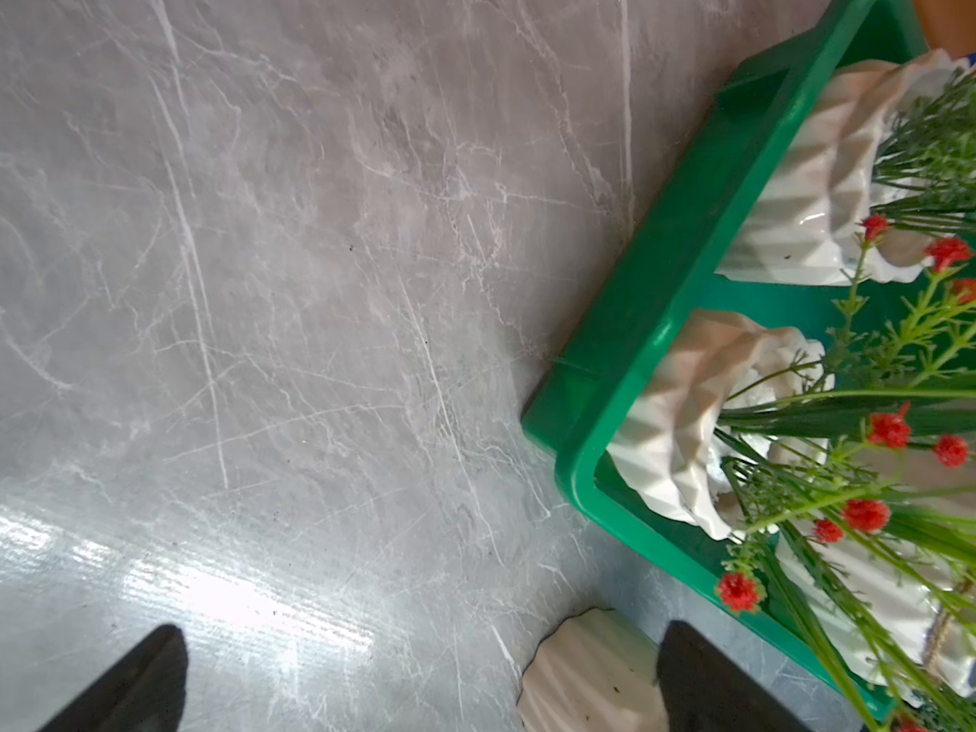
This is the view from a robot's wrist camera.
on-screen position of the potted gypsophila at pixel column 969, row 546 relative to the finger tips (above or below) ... above
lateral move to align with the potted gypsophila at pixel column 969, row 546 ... 15 cm right
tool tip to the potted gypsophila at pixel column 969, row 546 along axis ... 4 cm
